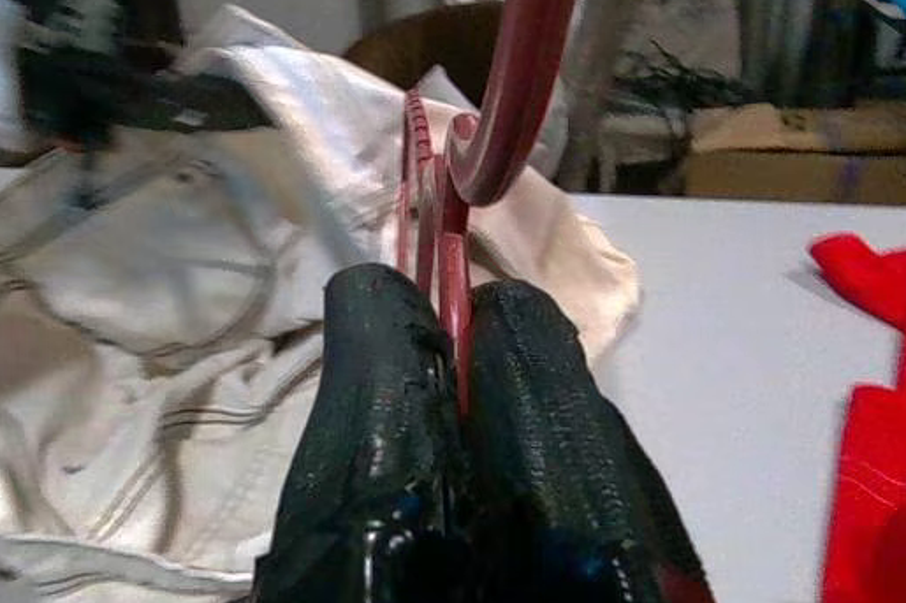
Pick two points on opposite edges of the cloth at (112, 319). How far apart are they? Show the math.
True span: about 26.2 cm
Opposite edges: (4, 572), (244, 12)
Span in pixels = sqrt((244 - 4)^2 + (572 - 12)^2) = 609 px
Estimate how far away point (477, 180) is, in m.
0.079
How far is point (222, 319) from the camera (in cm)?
41.9
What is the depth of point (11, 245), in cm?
39.3
